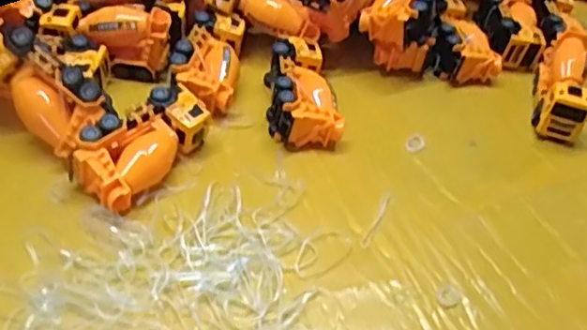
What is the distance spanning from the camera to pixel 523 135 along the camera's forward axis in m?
0.56

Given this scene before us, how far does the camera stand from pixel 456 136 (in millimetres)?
543

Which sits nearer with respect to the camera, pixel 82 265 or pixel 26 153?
pixel 82 265

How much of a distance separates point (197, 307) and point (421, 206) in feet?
0.62

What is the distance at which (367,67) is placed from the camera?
1.953 feet

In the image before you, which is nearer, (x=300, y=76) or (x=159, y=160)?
(x=159, y=160)

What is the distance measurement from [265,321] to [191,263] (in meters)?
0.06

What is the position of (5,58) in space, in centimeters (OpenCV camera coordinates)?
(-20.5, -7.6, 44.6)

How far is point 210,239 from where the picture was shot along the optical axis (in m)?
0.42

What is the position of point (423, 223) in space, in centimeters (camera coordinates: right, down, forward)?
(9.5, 4.3, 46.1)

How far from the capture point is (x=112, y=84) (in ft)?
1.74

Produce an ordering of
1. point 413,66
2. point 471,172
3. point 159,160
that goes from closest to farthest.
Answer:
point 159,160 < point 471,172 < point 413,66

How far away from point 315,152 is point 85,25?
0.21 metres

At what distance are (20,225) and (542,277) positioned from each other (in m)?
0.36

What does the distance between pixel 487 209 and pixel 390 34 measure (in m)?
0.18

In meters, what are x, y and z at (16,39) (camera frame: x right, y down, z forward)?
(-0.196, -0.089, 0.444)

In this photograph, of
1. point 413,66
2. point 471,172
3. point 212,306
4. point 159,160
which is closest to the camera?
point 212,306

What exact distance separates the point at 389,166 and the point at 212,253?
16.4 cm

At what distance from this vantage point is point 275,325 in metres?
0.38

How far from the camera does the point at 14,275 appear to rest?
1.271ft

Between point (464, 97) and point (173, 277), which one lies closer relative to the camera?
point (173, 277)

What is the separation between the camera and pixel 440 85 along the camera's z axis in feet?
1.93

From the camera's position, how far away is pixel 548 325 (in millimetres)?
407
